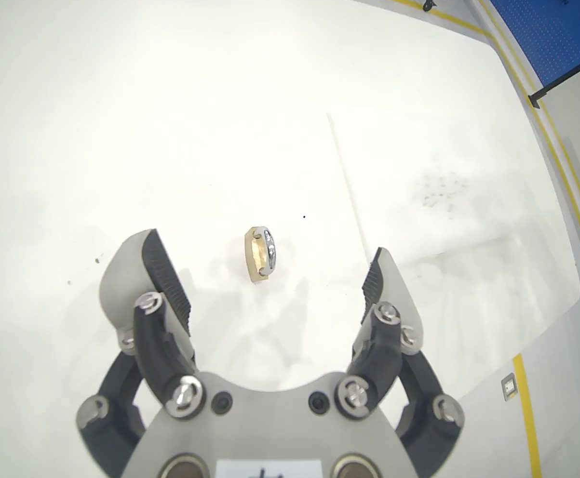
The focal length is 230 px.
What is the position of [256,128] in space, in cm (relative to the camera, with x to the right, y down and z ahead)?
(-3.6, -11.7, 24.3)

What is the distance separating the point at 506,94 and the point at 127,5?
685 mm

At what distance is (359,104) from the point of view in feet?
0.997

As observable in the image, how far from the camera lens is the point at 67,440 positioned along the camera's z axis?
0.466 ft

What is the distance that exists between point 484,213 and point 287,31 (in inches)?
14.84

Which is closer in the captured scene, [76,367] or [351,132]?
[76,367]

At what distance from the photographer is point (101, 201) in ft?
0.587

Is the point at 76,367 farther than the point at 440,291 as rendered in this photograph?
No

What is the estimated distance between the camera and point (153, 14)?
0.742 feet

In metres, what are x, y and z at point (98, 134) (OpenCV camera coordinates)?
(-0.168, -0.092, 0.187)

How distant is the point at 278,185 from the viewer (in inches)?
9.46

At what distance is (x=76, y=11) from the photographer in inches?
7.70

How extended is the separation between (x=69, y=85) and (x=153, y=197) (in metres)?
0.131

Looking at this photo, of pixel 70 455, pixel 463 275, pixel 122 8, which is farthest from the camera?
pixel 463 275

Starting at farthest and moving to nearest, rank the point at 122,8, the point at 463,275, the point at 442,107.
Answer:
the point at 442,107
the point at 463,275
the point at 122,8

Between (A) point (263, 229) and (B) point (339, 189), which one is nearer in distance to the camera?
(A) point (263, 229)

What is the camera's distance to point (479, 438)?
0.299 m

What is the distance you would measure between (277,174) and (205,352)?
0.182 meters

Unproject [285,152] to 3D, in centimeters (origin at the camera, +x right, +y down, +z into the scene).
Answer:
(-0.5, -9.2, 25.0)

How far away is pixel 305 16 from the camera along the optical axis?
307 mm

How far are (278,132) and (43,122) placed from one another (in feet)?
0.702

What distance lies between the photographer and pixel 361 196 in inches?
10.79

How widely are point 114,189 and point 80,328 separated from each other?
11.5cm
